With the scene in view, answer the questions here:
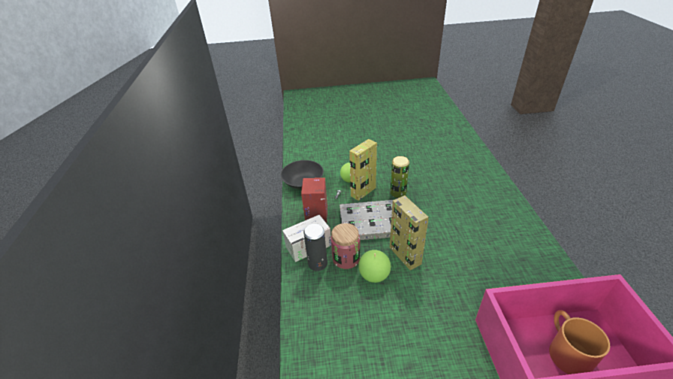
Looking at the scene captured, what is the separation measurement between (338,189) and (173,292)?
59.0cm

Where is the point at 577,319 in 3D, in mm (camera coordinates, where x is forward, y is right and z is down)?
(781, 501, 269)

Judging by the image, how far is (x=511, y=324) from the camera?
0.87 m

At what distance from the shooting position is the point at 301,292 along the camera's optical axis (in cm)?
96.5

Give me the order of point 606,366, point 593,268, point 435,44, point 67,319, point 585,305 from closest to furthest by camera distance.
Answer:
point 67,319
point 606,366
point 585,305
point 435,44
point 593,268

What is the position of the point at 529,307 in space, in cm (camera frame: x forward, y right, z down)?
(85.4, 43.8, 26.8)

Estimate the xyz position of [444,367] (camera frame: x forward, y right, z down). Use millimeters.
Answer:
(804, 230, 379)

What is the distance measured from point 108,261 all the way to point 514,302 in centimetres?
86.8

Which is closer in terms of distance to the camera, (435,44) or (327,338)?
(327,338)

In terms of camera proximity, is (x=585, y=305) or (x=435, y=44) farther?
(x=435, y=44)

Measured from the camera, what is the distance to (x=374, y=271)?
3.054ft

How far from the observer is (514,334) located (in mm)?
850

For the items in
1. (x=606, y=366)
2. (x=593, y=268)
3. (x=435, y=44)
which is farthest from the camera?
(x=593, y=268)

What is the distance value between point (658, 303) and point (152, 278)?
7.336 ft

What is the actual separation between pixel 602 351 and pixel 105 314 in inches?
38.99

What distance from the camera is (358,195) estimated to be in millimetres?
1213

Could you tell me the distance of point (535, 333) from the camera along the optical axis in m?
0.85

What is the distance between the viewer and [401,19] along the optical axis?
5.681 feet

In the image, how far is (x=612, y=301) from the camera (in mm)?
837

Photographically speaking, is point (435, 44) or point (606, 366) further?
point (435, 44)

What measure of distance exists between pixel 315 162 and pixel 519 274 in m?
0.72

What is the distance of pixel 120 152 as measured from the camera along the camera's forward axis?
2.817 ft

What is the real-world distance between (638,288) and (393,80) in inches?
63.73
